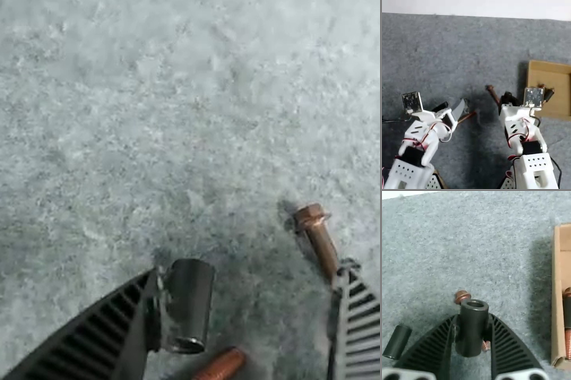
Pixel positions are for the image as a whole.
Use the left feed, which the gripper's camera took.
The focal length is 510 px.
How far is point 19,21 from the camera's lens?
23.5 cm

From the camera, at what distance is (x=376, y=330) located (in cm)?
10.0

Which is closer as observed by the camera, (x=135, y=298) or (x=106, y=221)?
(x=135, y=298)

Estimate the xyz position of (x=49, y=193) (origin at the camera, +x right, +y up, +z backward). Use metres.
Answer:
(-0.055, -0.001, -0.200)

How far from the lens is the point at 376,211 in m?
0.292

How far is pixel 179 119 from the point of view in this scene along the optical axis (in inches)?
9.99

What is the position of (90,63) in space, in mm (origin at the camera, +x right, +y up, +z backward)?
(-47, 59, -243)

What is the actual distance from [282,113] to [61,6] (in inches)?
5.17

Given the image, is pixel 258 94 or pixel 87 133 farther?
pixel 258 94

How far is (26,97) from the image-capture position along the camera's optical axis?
0.711 feet

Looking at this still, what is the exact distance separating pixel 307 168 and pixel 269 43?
9.2cm

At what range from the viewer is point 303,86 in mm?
319

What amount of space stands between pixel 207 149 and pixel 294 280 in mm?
75

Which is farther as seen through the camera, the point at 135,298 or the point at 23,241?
the point at 23,241

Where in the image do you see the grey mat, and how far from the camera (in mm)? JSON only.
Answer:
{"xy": [0, 106], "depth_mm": 209}

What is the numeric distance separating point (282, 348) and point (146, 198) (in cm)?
8.7

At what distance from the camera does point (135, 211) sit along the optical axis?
21.5cm

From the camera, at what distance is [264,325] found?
0.217 m
